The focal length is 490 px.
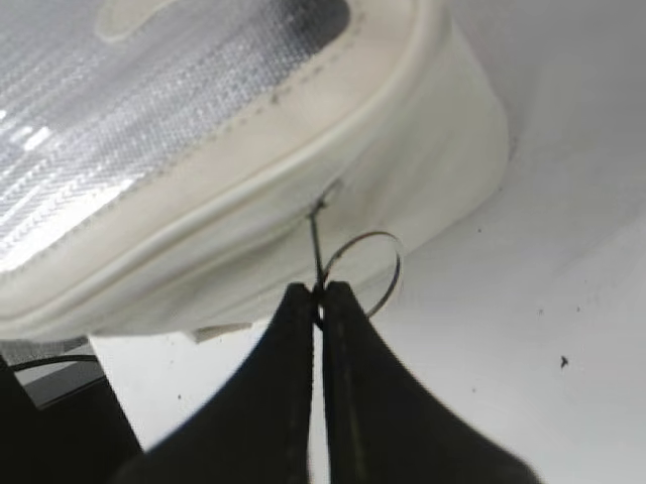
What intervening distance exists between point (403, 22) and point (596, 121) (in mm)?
129

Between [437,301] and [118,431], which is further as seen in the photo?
[118,431]

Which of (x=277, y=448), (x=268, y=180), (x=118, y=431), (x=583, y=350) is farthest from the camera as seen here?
(x=118, y=431)

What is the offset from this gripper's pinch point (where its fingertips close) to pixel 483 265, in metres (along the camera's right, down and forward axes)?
(0.064, -0.009, 0.075)

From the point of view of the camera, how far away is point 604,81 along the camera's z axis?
18.4 cm

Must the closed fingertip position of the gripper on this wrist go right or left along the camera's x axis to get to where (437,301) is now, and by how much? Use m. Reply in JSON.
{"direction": "right", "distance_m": 0.047}

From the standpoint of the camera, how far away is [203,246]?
0.099 meters

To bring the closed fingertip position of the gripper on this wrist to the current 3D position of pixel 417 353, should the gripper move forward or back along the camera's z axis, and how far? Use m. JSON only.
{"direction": "forward", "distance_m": 0.083}

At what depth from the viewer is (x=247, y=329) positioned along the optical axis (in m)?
0.239

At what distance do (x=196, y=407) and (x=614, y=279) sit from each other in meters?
0.195

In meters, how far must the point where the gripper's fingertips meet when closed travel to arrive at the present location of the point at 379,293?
0.096

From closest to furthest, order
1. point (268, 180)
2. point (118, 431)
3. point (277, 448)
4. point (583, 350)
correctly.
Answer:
point (277, 448)
point (268, 180)
point (583, 350)
point (118, 431)

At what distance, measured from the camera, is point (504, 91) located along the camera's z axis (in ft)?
0.652

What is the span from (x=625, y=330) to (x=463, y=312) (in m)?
0.055

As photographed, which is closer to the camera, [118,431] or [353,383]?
[353,383]

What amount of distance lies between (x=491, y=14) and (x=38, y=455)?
48.3 centimetres

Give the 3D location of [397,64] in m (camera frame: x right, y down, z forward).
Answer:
(0.013, -0.028, 0.088)

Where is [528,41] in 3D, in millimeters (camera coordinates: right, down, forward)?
(80, -72, 197)

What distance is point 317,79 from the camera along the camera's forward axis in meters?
0.090

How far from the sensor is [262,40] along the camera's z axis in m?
0.094

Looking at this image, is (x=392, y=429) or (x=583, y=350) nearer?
(x=392, y=429)

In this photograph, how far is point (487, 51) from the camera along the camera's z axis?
203 millimetres

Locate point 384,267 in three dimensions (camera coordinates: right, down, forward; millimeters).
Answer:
(24, 18, 200)

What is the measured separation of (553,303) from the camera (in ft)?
0.606

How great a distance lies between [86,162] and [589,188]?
16.7 centimetres

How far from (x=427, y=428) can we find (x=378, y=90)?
0.055m

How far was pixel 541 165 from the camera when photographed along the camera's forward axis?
0.191 m
